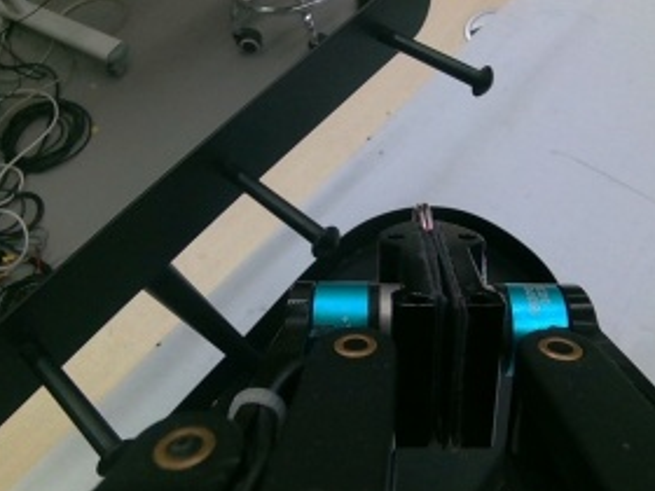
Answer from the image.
- Calculate the distance from the spot at (x=459, y=50) to the spot at (x=373, y=321). (Unit: millimeters)
- 365 millimetres
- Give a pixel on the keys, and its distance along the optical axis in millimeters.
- not visible
- Give a pixel on the black peg rack, and its distance along the optical axis in millimeters.
- (x=162, y=230), 141 millimetres
- Does the spot at (x=450, y=365) appear deeper in the image than the spot at (x=445, y=204)? Reply YES or NO.
- NO
